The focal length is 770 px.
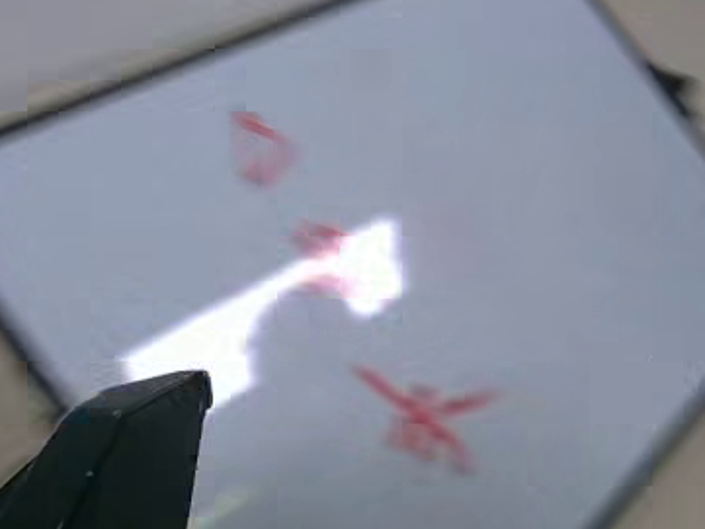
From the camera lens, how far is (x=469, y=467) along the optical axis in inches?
9.03

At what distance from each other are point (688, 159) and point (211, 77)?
20.5cm

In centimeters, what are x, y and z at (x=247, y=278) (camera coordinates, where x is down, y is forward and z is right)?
(0.4, 22.7, -3.0)

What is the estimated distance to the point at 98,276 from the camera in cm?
21.0

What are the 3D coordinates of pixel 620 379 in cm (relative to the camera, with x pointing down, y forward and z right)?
(4.0, 26.4, 9.4)

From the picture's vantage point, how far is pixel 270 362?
22.0 centimetres

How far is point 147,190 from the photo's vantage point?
226 mm

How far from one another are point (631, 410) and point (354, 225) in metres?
0.115

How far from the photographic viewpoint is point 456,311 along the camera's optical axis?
25.0 centimetres

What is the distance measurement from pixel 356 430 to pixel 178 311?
60mm

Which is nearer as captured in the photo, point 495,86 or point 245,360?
point 245,360

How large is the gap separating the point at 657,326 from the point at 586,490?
0.244ft

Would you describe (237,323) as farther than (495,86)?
No

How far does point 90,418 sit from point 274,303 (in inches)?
5.96

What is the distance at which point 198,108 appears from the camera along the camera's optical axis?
244 millimetres

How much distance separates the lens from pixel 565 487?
0.238 metres

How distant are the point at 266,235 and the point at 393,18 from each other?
0.107 metres

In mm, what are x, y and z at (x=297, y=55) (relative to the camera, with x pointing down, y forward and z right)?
(-69, 267, -18)

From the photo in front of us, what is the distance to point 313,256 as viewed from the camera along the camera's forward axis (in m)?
0.238

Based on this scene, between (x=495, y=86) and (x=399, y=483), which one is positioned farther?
(x=495, y=86)

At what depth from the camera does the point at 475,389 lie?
0.241 m
